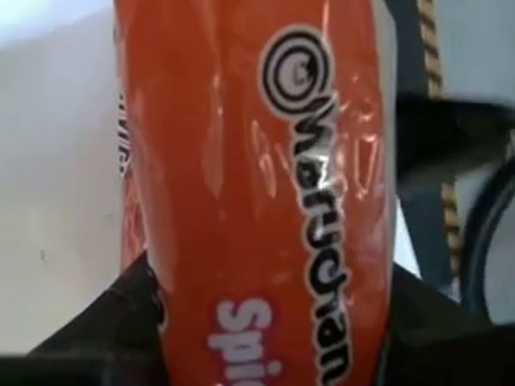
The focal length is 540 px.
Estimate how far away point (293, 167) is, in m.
0.060
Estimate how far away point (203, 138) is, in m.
0.060
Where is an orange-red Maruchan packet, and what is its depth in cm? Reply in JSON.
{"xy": [252, 20], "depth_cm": 5.9}
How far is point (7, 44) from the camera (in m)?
0.166
